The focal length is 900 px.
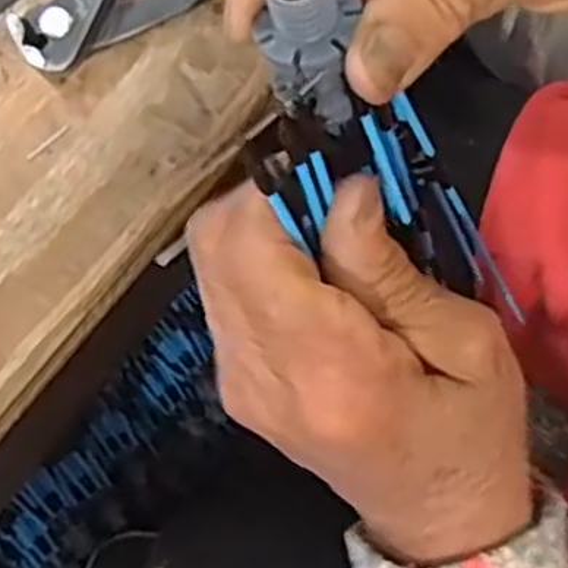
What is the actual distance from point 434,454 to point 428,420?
11 millimetres

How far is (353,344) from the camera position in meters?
0.202

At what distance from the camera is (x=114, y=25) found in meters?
0.300

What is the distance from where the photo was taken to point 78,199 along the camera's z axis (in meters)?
0.289

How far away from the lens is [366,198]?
8.56 inches

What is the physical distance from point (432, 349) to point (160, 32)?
0.148 metres

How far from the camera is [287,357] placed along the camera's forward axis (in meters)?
0.207

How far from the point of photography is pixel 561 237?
390 mm

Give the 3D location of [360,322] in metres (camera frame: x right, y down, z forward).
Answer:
(0.018, 0.008, 0.206)

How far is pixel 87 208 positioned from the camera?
28.7 centimetres

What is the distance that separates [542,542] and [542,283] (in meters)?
0.176

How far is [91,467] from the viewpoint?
32.96 inches

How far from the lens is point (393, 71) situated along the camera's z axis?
0.598 ft

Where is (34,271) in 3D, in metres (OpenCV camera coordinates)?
(-0.075, -0.005, 0.284)

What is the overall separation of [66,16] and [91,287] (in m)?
0.089

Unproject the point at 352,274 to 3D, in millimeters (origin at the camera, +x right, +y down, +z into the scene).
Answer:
(17, -3, 220)
